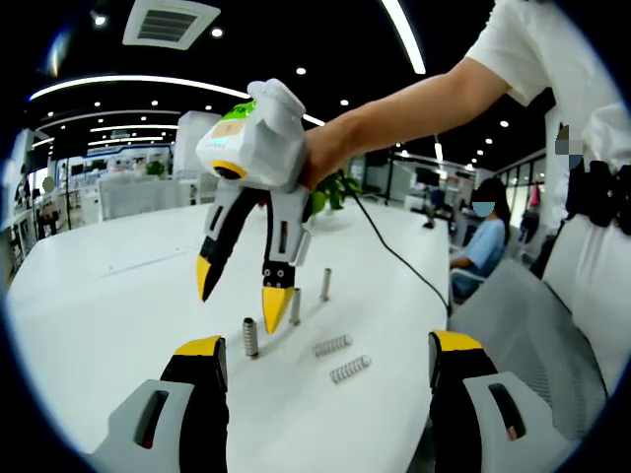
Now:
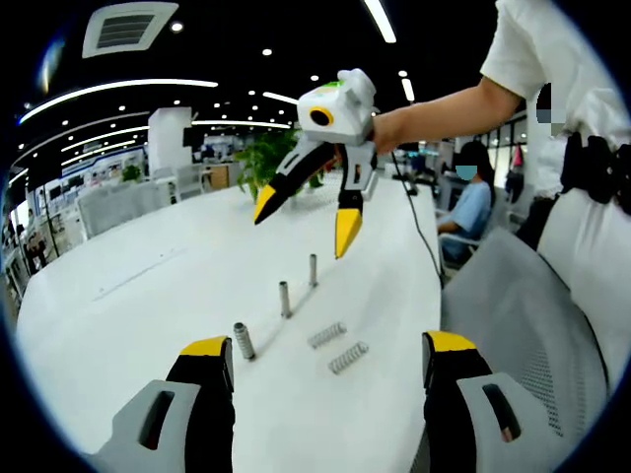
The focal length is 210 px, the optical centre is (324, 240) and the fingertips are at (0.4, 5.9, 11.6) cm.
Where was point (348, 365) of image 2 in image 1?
[349, 376]
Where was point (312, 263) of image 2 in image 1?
[325, 277]
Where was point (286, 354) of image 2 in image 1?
[289, 358]
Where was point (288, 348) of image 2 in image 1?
[292, 353]
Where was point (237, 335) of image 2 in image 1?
[245, 330]
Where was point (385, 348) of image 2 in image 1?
[387, 363]
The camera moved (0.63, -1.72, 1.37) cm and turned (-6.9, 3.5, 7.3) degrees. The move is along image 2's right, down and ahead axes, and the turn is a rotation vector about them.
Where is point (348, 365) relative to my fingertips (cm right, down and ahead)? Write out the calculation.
Same point in image 1: (349, 376)
Lens distortion: too large to triangulate
Depth ≈ 21.1 cm
Right of the camera ≈ 2.8 cm
Down from the camera ≈ 14.5 cm
From the fingertips = (right, down, depth) − fingertips = (2.8, 14.5, 21.1) − (0.4, 5.9, 11.6) = (2.4, 8.6, 9.5) cm
Would closing now pinch that exact spot? no
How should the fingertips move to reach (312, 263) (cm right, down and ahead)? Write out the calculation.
Same point in image 1: (325, 277)
Lens distortion: small
Corrected for the turn = (325, 277) rotated by (6.9, -3.5, -7.3) degrees = (315, 252)
Shift in y = 252 − 263 = -11 px
Pixels from centre = 252 − 240 = 12 px
Depth = (focal length × move down − pixels from centre × move ahead) / shift = (210 × (-1.72) − 12 × 1.37) / (-11) = (-361.2 − 16.44) / (-11) = -377.64 / (-11) = 34.3 cm
Right of the camera = (x − centre x) × depth / focal length = (312 − 324) × 34.3 / 210 = -2.0 cm
Down from the camera = (y − centre y) × depth / focal length = (263 − 240) × 34.3 / 210 = 3.8 cm
From the fingertips = (right, down, depth) − fingertips = (-2.0, 3.8, 34.3) − (0.4, 5.9, 11.6) = (-2.4, -2.1, 22.7) cm
Would closing now pinch that exact spot? no
